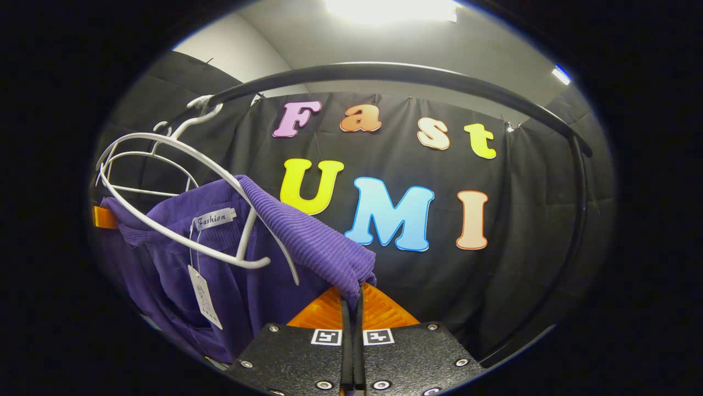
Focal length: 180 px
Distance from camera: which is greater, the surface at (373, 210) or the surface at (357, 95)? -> the surface at (357, 95)
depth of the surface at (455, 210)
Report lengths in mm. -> about 640 millimeters
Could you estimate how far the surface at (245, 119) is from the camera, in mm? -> about 948 millimeters
